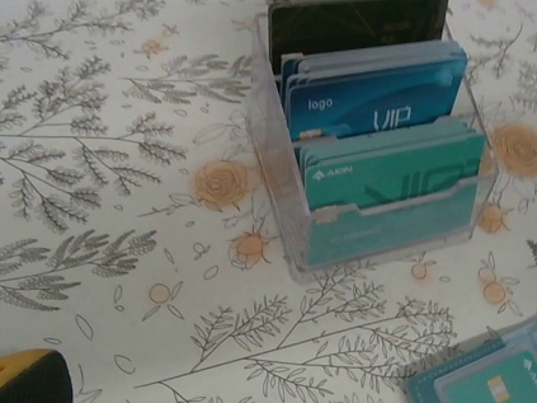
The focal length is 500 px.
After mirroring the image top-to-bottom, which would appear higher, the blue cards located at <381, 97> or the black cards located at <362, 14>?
the blue cards
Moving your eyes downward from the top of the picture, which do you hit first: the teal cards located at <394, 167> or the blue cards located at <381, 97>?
the blue cards
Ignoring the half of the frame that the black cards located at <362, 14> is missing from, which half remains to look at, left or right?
right
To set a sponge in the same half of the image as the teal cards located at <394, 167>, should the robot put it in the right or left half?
right
